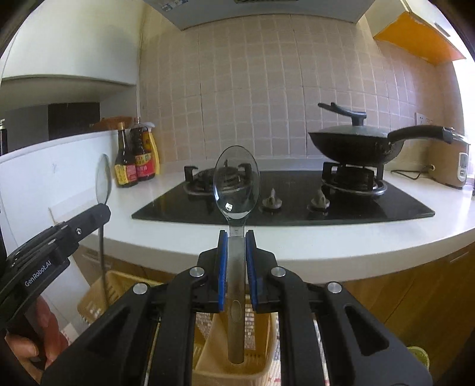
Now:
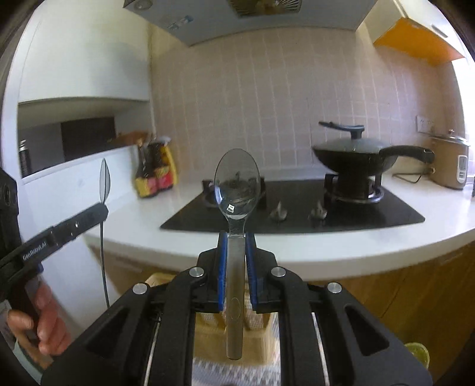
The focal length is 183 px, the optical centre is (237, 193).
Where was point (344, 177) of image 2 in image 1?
[344, 168]
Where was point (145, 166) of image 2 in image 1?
[124, 151]
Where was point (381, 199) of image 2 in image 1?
[385, 192]
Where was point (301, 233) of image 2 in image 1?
[300, 225]
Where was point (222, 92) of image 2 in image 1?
[212, 77]
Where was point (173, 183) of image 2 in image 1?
[155, 171]
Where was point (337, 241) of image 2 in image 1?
[345, 235]
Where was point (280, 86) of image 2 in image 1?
[275, 72]
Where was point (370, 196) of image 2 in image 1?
[373, 188]
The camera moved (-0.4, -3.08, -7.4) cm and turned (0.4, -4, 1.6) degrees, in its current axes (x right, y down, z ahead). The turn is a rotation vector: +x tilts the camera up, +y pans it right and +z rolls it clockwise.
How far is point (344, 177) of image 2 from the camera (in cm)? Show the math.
Same point in image 1: (344, 168)
Lens distortion: too large to triangulate
Depth by eye ≈ 51.9 cm
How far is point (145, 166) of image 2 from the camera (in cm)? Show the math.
Same point in image 1: (124, 151)
Lens distortion: too large to triangulate
Depth by eye ≈ 74.5 cm
